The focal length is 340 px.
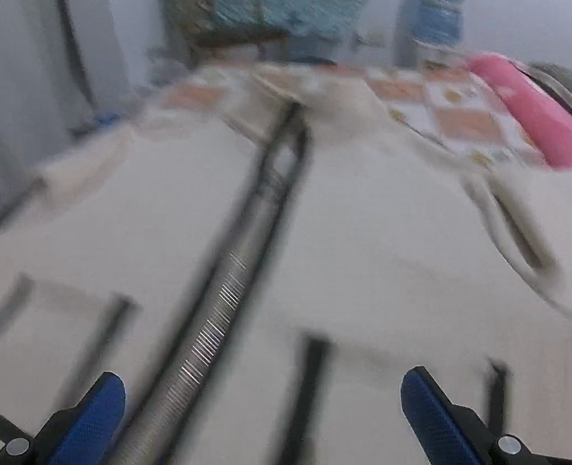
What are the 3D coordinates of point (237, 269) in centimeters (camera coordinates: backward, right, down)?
(-23.1, -3.3, 2.5)

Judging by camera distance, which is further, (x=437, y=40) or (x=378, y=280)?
(x=437, y=40)

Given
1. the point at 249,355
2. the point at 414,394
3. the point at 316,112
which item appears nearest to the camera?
the point at 414,394

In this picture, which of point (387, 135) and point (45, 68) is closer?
point (387, 135)

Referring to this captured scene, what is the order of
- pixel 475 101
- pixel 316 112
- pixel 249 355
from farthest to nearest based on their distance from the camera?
1. pixel 475 101
2. pixel 316 112
3. pixel 249 355

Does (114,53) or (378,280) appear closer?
(378,280)

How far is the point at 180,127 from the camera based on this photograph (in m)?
0.392

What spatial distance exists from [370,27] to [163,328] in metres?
2.110

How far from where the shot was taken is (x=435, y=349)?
0.178 metres

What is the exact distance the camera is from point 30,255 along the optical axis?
237mm

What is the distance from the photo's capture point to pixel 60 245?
248mm

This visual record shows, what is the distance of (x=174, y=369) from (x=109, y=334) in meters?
0.055

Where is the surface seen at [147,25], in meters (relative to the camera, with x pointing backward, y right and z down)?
(-1.631, -0.760, -1.242)

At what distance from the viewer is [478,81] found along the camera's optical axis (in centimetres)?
53.0

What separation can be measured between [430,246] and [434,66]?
1.815m

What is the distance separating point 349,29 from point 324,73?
5.057ft

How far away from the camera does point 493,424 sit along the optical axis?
14.4 centimetres

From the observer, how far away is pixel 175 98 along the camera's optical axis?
1.654ft

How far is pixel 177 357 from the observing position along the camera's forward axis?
0.185m

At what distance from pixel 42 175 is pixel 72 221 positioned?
0.107 metres

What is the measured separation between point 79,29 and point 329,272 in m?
1.964

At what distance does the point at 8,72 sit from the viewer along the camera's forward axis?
3.204 feet

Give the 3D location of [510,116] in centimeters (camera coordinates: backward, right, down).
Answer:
(-44.4, 35.9, -19.8)
